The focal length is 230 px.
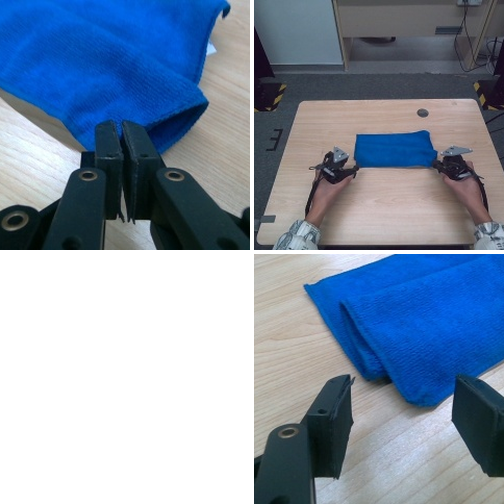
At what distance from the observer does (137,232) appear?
0.115 metres

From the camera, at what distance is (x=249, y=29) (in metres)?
0.202

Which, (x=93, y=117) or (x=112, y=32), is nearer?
(x=93, y=117)

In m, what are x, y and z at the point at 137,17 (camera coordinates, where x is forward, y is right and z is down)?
(0.194, 0.010, -0.092)

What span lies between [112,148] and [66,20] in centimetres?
13.0

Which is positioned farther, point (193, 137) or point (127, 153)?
point (193, 137)

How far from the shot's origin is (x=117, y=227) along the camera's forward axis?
11.5 centimetres

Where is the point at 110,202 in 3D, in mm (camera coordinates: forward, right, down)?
(78, -5, 27)

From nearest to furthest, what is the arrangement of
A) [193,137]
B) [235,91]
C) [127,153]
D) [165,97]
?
[127,153] < [165,97] < [193,137] < [235,91]

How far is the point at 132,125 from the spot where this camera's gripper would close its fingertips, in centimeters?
1.7

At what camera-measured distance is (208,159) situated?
0.453 feet

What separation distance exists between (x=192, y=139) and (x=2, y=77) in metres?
0.136

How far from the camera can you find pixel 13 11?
0.173 meters

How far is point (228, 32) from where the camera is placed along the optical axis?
19.9cm

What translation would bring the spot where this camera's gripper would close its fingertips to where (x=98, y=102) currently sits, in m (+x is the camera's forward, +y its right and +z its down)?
(0.026, -0.011, -0.020)

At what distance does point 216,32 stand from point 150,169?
16.6 cm

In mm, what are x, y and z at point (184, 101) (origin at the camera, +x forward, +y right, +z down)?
(118, 29, -12)

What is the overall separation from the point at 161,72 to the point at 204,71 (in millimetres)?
58

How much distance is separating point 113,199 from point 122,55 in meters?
0.104

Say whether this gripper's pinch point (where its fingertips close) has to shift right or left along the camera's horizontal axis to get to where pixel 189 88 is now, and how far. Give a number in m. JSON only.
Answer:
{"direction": "right", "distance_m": 0.037}

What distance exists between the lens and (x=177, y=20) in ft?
0.621

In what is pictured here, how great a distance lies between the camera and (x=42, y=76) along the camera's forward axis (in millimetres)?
154

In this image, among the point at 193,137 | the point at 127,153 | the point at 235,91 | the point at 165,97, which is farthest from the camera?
the point at 235,91

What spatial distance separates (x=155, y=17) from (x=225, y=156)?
0.127 meters

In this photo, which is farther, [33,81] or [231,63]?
[231,63]

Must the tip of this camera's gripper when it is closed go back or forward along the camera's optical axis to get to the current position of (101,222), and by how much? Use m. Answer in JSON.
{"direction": "back", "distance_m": 0.061}

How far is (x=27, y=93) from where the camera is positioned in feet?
0.484
